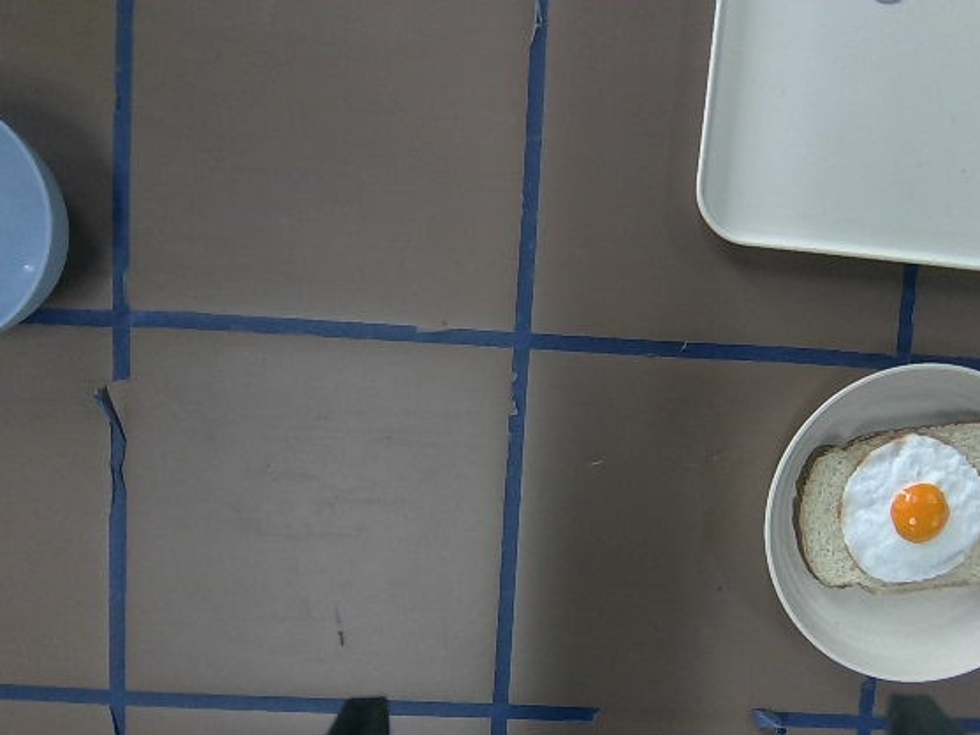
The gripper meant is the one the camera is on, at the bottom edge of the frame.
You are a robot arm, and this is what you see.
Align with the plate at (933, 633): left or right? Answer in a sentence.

Relative to the end effector, the plate at (933, 633) falls on the right.

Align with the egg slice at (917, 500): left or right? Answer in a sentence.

Relative to the end effector, the egg slice at (917, 500) falls on the right.

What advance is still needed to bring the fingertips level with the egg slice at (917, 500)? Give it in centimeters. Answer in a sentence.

Ignoring sideways offset, the egg slice at (917, 500) is ahead of the fingertips along the gripper's pointing direction by 33.4 centimeters.

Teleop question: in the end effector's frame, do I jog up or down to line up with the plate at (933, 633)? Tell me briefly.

Shift down.

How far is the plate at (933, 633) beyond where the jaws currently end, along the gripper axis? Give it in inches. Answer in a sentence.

Projected onto the approach axis, the distance from the fingertips to the plate at (933, 633) comes to 14.1 inches.

